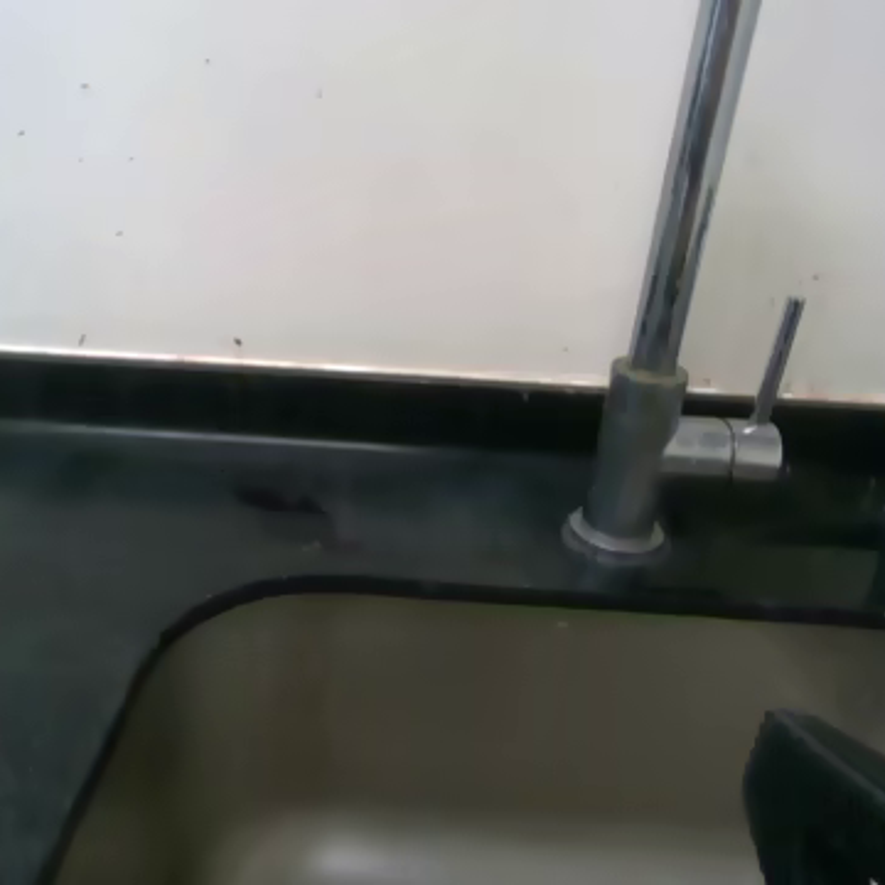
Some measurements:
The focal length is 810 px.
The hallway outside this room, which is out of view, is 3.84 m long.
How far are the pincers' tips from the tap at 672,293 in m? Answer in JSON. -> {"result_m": 0.329}
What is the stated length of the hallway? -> 3.84 m
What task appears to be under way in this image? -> The camera appears to be positioned over a sink area, but the specific task is not clear from this image alone.
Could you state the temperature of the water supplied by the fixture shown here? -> The water temperature cannot be determined from the photograph.
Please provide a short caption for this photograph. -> A metal tap stands on a dark countertop behind a sink, against a pale wall.
